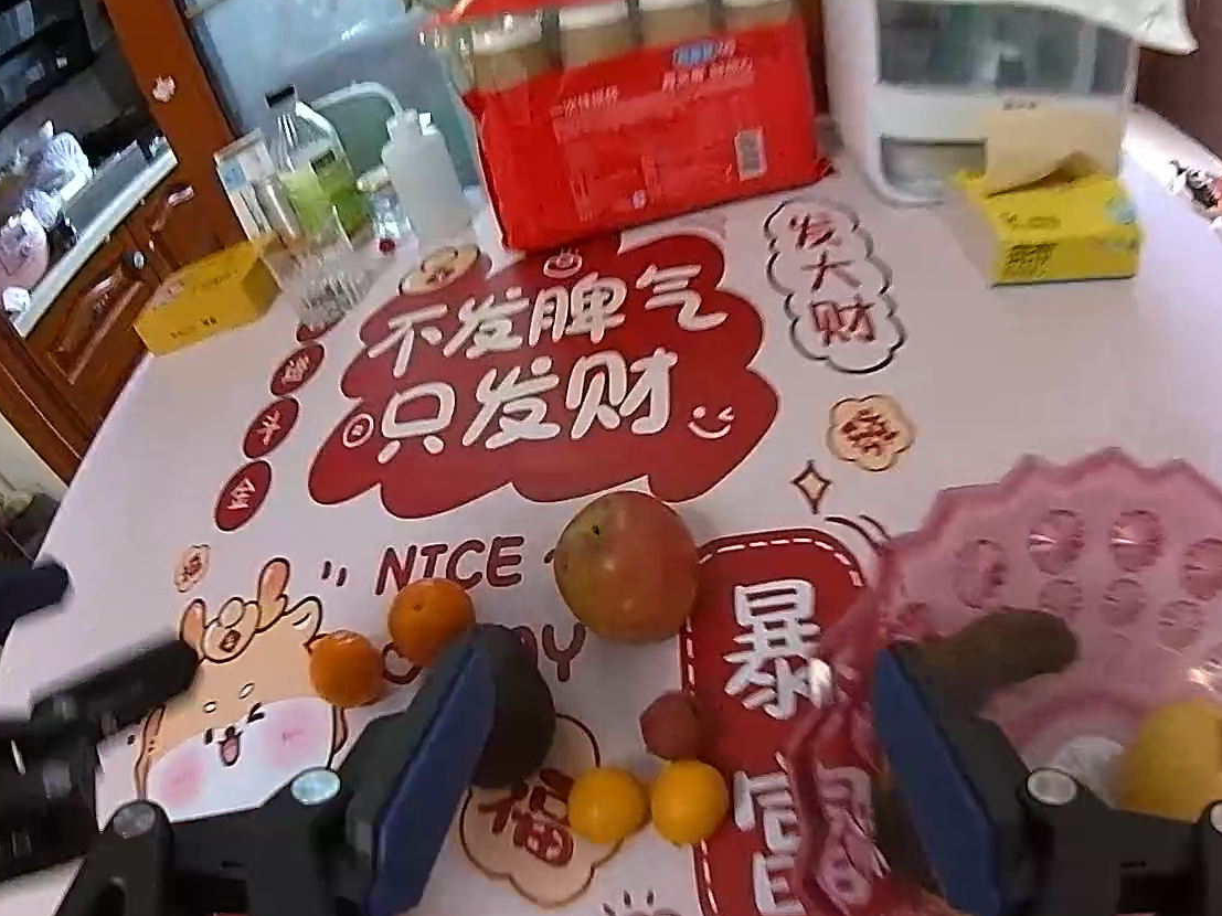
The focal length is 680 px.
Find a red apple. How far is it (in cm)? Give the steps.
Pixel: (626, 557)
Edges: (625, 491), (625, 641)
Size in the image = 641 - 491 = 150 px
Actual size ~ 6.8 cm
Distance from the camera = focal length * actual size / size in the image = 680 * 6.8 / 150 = 30.8 cm
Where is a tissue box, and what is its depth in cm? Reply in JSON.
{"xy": [1068, 223], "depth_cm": 40.5}
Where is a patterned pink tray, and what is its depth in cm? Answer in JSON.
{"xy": [1185, 592], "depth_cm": 24.9}
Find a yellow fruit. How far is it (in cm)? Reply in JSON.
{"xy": [688, 801], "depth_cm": 24.4}
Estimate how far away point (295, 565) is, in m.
0.379
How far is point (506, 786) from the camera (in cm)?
25.9
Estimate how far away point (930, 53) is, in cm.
41.0
